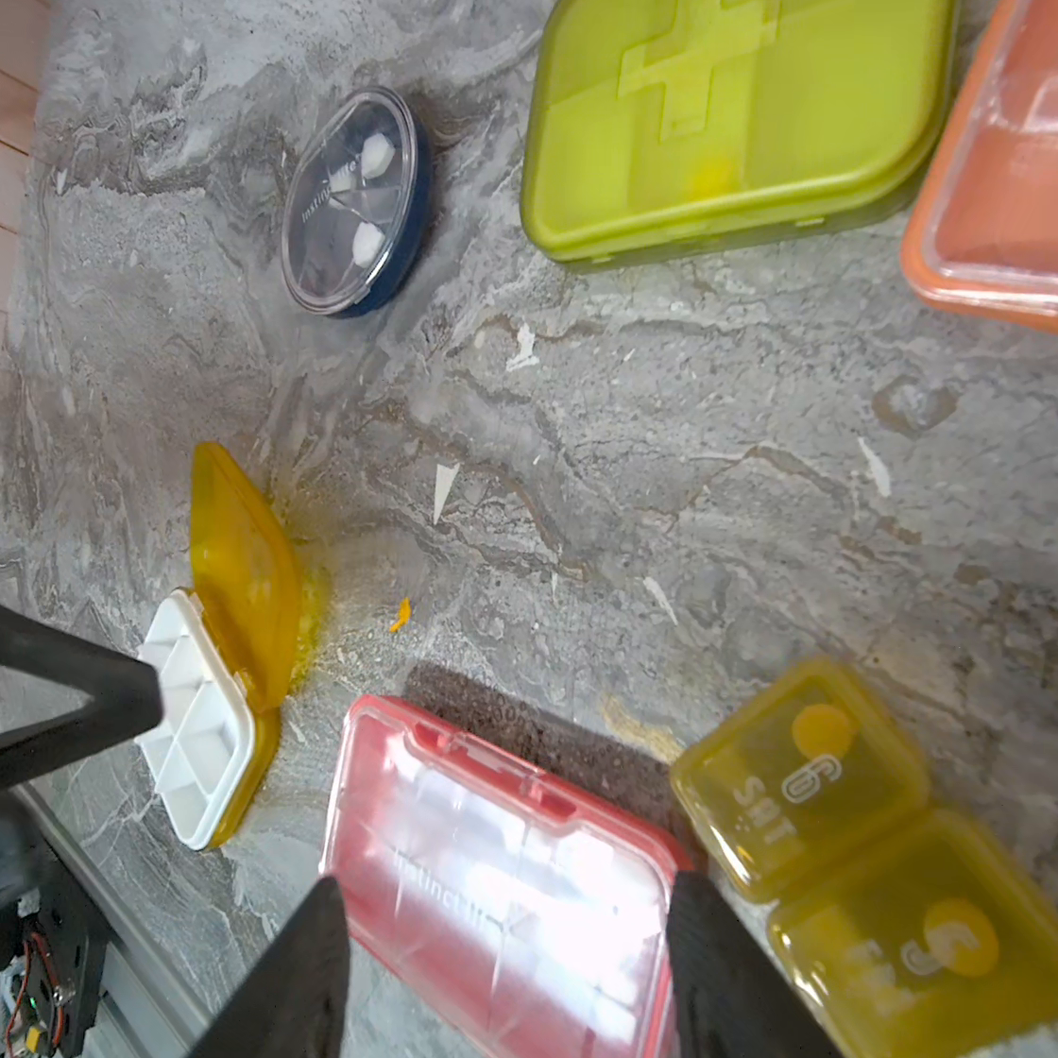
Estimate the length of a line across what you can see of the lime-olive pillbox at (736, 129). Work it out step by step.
True size ≈ 9.9 cm
Endpoints: (528, 129), (941, 129)
Size in the image = 941 − 528 = 413 px
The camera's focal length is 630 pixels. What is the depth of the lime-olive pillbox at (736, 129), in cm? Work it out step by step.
Distance from the camera = focal length × true size / size in the image = 630 × 9.9 / 413 = 15.1 cm
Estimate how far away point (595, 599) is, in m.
0.174
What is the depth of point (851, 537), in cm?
13.7
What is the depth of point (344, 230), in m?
0.226
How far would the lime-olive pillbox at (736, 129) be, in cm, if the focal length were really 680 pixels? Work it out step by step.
Distance from the camera = focal length × true size / size in the image = 680 × 9.9 / 413 = 16.3 cm
